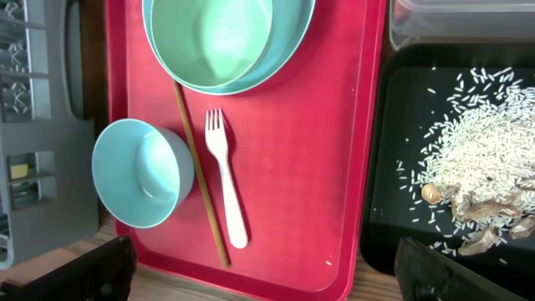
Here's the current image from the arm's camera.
Along the approach direction, how far is the pale mint bowl located at <142, 167> past the fingertips, in cm? Answer: 22.6 centimeters.
Left/right offset of the black tray located at <405, 101> with respect to the end effector, in cm? Answer: 12.4 centimeters right.
In the end effector's frame, what's the up/down move from the current aim to the black tray located at <405, 101>, in cm? Answer: 1.1 centimeters up.
Looking at this frame, how far are the fingertips from the red tray located at <299, 119>, in cm? Answer: 19.2 centimeters.
